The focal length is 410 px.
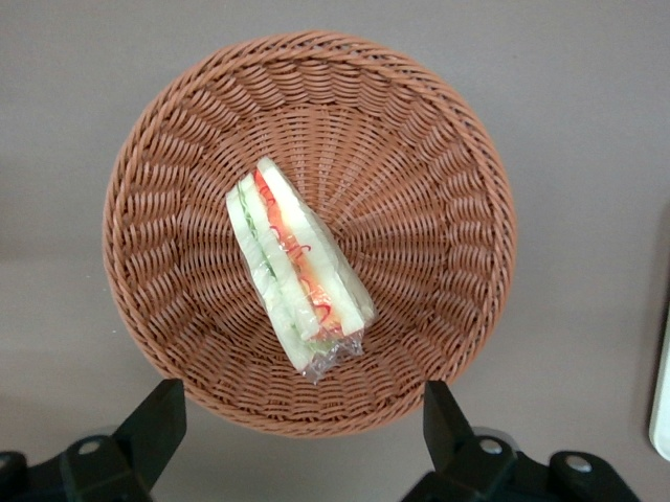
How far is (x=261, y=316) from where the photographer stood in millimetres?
339

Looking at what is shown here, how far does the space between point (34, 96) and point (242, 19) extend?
17.1cm

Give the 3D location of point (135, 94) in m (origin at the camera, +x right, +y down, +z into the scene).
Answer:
(-0.157, -0.125, 0.312)

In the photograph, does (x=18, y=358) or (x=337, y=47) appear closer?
(x=337, y=47)

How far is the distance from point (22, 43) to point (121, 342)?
245 mm

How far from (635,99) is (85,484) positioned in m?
0.412

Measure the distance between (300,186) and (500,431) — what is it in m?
0.295

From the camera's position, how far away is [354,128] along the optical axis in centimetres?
31.0

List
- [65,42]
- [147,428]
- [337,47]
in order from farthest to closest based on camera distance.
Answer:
[65,42]
[337,47]
[147,428]

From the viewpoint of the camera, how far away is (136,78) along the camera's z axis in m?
0.310

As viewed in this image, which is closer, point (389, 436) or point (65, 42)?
point (65, 42)

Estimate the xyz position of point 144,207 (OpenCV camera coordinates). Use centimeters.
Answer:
(-14.1, -3.6, 29.6)

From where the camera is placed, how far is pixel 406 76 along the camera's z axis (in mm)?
260

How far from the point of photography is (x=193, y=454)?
382 mm

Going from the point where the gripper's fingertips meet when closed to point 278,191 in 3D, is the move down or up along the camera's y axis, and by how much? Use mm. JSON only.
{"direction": "up", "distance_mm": 96}

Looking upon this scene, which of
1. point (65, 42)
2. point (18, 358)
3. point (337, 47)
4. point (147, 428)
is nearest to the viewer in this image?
point (147, 428)

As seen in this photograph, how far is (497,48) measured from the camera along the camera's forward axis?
0.311 meters

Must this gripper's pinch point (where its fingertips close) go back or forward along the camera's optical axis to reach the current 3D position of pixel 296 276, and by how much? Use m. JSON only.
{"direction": "forward", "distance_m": 0.078}

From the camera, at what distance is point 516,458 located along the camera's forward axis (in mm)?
100

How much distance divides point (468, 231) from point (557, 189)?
94mm

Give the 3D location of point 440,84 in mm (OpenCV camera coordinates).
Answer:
(66, -112, 262)

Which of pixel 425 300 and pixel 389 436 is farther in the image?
pixel 389 436

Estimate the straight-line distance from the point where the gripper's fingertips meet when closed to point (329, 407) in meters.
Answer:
0.179

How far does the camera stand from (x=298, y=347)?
8.85 inches

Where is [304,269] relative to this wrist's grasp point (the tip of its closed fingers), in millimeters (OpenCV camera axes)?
(-8, -45, 79)

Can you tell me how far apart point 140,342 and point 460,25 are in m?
0.340

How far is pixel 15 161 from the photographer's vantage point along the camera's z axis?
0.321 meters
